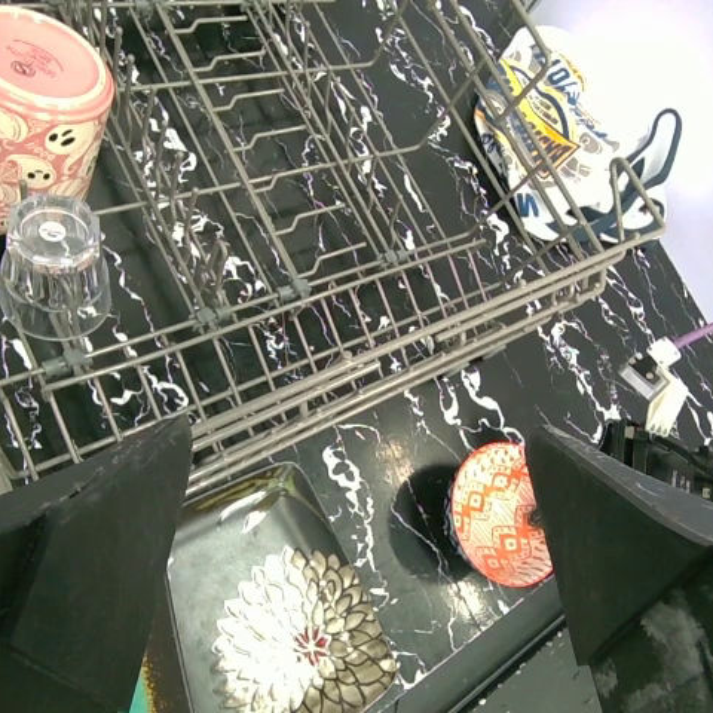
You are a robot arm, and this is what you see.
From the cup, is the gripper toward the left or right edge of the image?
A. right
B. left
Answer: A.
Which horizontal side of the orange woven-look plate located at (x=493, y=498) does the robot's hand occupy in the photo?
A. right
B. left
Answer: B.
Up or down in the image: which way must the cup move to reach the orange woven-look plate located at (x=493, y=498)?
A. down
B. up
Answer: A.
